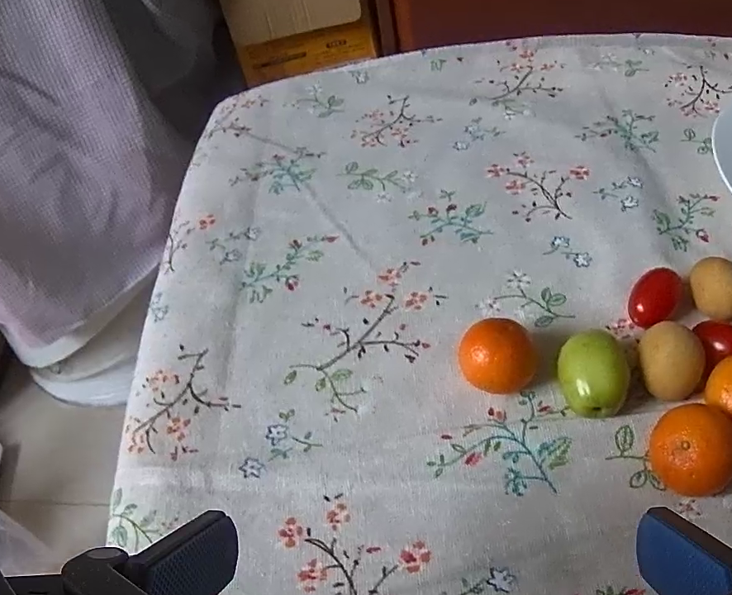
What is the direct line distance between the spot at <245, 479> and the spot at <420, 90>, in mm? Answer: 278 mm.
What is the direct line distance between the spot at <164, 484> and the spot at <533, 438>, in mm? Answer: 144 mm.
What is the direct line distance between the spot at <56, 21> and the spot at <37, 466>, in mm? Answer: 507 mm.
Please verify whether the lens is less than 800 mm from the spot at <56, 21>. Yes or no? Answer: Yes.
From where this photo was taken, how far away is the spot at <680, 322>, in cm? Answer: 21 cm.
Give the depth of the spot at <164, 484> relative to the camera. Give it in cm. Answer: 23 cm.
